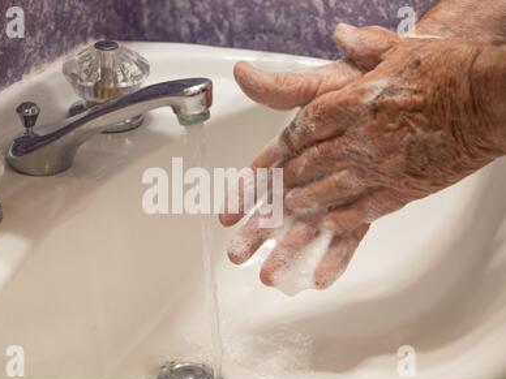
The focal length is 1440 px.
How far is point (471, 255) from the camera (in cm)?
102.7
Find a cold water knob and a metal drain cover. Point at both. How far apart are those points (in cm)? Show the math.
Cold water knob: pixel (106, 77), depth ≈ 101.2 cm
Metal drain cover: pixel (185, 377), depth ≈ 98.5 cm
Gap in the image plane ≈ 21.5 cm
Depth gap = 101.2 − 98.5 = 2.7 cm
Straight-line distance = √(gap in the image plane² + depth gap²) = √(21.5² + 2.7²) = 21.7 cm
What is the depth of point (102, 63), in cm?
101.2
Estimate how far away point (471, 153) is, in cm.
84.8
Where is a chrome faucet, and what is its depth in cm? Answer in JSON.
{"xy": [98, 120], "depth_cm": 93.3}
